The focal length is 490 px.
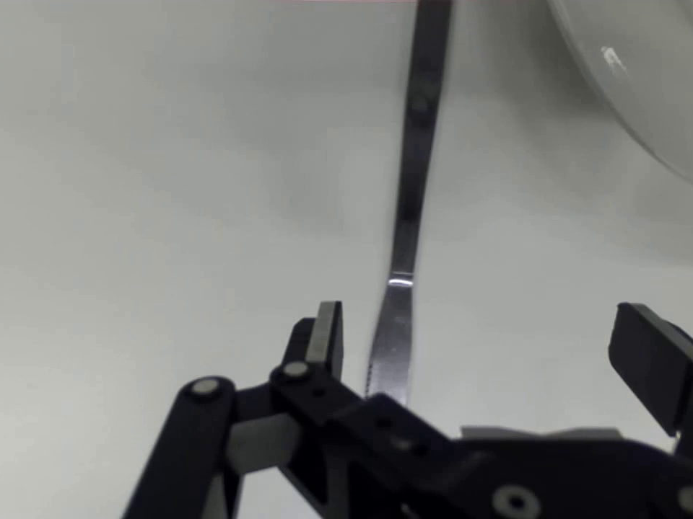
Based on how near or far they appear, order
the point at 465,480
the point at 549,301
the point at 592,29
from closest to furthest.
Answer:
the point at 465,480 → the point at 592,29 → the point at 549,301

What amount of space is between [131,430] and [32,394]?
0.040 meters

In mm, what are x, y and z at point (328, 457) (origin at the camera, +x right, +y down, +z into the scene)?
(-3, 38, 96)

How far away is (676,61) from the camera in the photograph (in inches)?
5.95

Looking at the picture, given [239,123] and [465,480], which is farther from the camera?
[239,123]

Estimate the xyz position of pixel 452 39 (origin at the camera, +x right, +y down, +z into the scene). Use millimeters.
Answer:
(36, -75, 166)

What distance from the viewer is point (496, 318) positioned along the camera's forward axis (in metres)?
0.197

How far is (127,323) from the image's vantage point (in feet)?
0.646

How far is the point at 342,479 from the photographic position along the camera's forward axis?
93 millimetres

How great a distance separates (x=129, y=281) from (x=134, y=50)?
8.2 centimetres

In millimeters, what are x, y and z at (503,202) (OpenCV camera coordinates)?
(59, -22, 183)

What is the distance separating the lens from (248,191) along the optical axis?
181 millimetres

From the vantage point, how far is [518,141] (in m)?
0.176

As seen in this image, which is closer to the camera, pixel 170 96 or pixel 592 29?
pixel 592 29

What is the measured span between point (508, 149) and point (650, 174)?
0.056 metres

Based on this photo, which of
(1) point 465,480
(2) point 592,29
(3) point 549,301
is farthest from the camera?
(3) point 549,301

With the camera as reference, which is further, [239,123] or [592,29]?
[239,123]

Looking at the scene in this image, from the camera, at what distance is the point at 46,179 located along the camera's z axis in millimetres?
180

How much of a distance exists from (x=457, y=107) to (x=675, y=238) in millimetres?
103

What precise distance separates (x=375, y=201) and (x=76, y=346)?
0.425ft

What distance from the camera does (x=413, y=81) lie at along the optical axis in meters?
0.170

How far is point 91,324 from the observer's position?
19.7 cm
